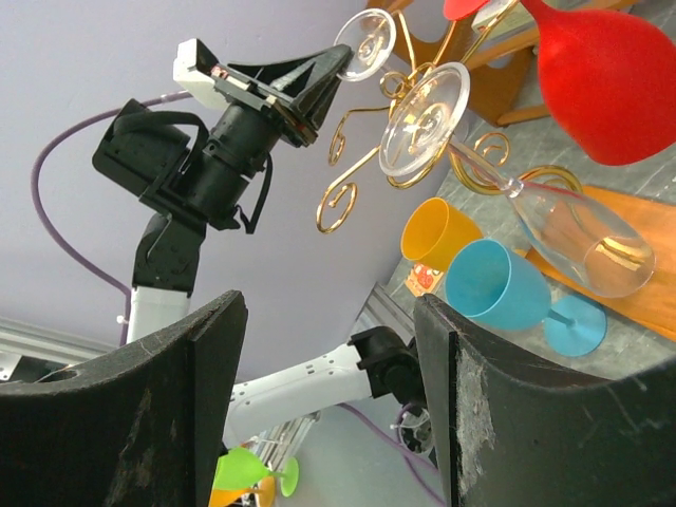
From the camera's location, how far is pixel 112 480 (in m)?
0.067

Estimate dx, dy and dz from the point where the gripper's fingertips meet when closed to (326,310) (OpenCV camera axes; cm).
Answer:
(-3.6, 10.4, 69.4)

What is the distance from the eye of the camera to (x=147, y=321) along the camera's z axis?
40.5 centimetres

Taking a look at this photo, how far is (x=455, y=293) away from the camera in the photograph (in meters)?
0.437

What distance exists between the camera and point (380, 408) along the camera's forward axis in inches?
28.08

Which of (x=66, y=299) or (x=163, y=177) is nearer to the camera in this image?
(x=163, y=177)

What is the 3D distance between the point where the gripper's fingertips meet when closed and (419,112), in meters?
0.143

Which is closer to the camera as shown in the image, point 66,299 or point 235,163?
point 235,163

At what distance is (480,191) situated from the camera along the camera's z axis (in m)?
0.367

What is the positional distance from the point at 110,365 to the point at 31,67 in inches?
27.85

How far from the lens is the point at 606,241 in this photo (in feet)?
0.970

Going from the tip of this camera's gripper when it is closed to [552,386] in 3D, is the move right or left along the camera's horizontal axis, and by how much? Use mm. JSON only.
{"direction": "right", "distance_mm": 36}

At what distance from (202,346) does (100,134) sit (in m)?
0.664

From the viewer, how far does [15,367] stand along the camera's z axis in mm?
806

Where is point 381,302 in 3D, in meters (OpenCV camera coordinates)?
(0.072, 0.104, 0.832)

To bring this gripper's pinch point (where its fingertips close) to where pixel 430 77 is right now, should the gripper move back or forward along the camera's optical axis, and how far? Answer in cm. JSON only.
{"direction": "forward", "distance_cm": 9.3}

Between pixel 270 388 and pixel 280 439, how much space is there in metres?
0.524

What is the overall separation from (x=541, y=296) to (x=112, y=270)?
65.8 centimetres

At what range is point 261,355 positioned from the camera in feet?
2.728

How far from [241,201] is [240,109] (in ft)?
1.186

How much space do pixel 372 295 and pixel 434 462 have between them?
0.364 meters

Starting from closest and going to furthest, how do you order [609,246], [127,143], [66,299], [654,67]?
[654,67] < [609,246] < [127,143] < [66,299]

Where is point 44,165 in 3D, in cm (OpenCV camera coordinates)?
(-45.9, -13.0, 62.6)

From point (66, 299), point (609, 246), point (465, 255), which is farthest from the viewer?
point (66, 299)

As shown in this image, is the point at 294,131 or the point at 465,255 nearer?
the point at 294,131

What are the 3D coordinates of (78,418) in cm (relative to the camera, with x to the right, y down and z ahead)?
(-3.7, 2.3, 5.7)

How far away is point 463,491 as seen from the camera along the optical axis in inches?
3.61
